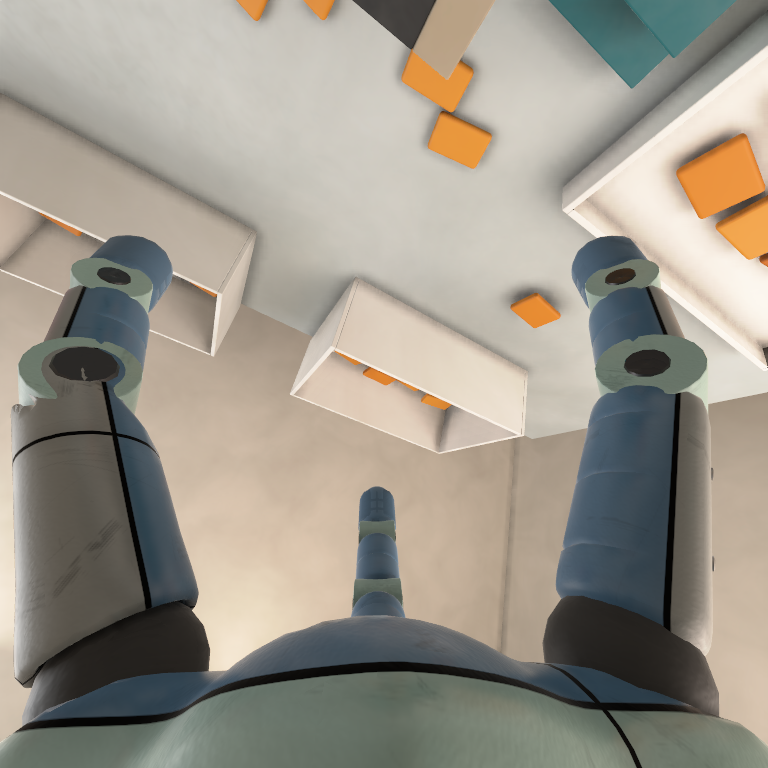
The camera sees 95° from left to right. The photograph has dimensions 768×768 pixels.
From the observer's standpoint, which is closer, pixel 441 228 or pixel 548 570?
pixel 441 228

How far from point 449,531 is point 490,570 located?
0.436 m

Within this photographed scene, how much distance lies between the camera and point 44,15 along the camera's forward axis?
21.50 inches

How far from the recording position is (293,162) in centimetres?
66.8

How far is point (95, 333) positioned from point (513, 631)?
116.43 inches

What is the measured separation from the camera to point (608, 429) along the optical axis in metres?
0.063

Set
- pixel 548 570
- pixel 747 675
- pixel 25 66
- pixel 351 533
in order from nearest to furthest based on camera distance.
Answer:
pixel 25 66 < pixel 747 675 < pixel 351 533 < pixel 548 570

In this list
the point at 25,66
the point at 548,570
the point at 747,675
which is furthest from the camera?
the point at 548,570

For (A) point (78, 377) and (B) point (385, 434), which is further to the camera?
(B) point (385, 434)

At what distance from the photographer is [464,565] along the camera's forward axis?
7.963ft

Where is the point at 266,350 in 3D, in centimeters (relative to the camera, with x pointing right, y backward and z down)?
(-75.0, -223.1, -21.4)

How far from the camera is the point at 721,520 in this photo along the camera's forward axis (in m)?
1.643

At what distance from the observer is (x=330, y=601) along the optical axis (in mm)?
1971

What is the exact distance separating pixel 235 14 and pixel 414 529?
2.407 meters

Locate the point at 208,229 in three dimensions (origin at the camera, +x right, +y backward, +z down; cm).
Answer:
(-39.7, -79.1, -35.0)

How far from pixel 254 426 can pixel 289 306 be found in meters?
1.178

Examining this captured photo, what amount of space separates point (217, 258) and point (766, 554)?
2332mm

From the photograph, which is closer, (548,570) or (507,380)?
(507,380)

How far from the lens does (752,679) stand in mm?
1379

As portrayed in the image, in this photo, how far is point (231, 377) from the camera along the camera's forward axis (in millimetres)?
2083

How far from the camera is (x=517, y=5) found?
1.386 feet

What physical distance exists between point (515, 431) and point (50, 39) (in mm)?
1242

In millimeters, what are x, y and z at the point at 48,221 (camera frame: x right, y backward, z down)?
(-935, -974, -453)
